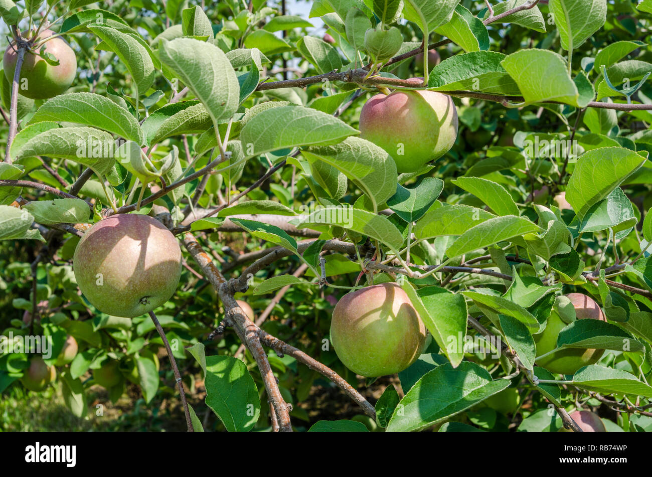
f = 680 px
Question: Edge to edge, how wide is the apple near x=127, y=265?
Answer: It's about 71 millimeters across.

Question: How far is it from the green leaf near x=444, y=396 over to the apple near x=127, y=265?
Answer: The distance is about 222 millimeters.

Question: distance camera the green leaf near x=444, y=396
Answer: 429 millimeters from the camera.

